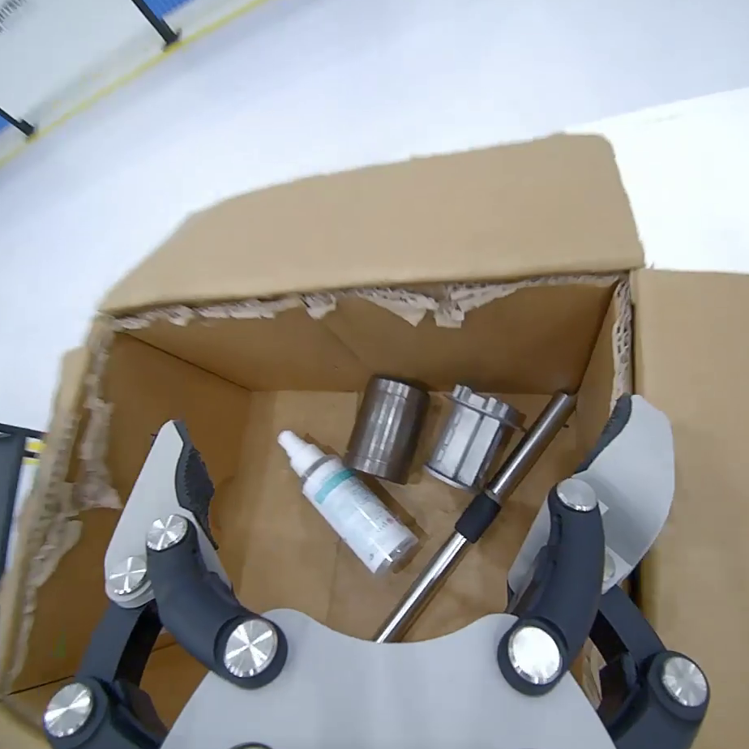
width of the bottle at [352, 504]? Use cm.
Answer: 4 centimetres
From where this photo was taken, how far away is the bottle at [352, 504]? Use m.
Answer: 0.27 metres
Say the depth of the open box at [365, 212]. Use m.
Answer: 0.20 metres
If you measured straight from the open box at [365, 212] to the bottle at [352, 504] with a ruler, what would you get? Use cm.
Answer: 19 centimetres
